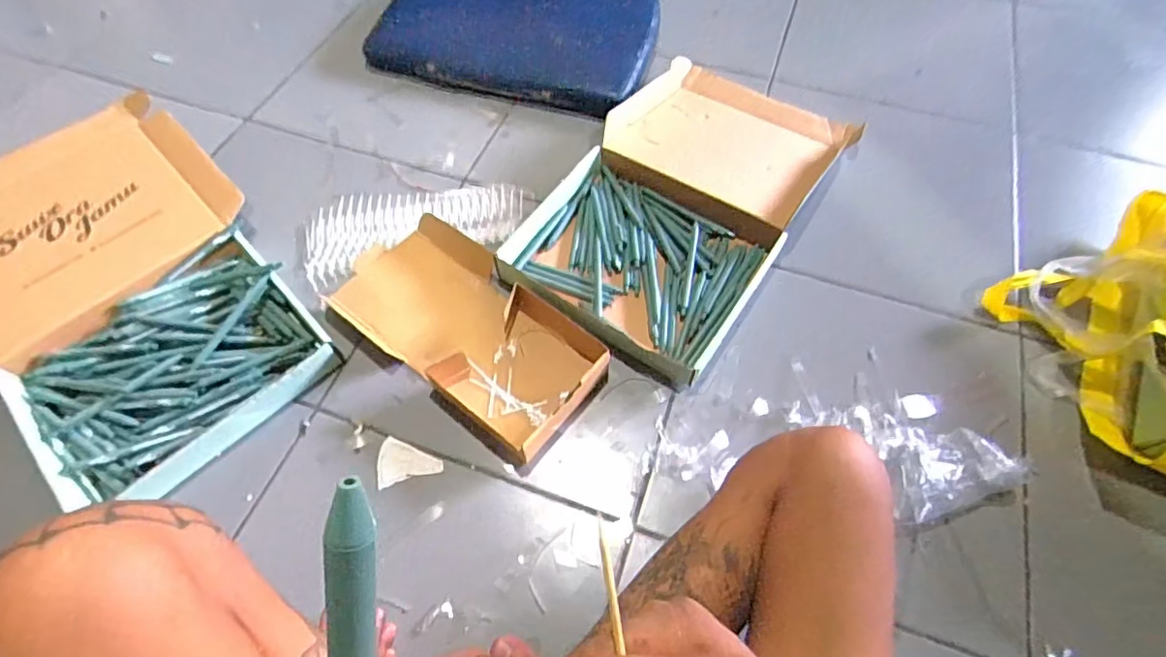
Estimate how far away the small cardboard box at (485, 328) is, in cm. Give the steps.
Endpoints: (366, 252), (568, 423)
Actual span ≈ 34.2 cm
Apparent span = √((568 - 366)² + (423 - 252)²) = 265 px
Focal length ≈ 570 px
Distance = focal length × actual span / apparent span = 570 × 34.2 / 265 = 73.6 cm
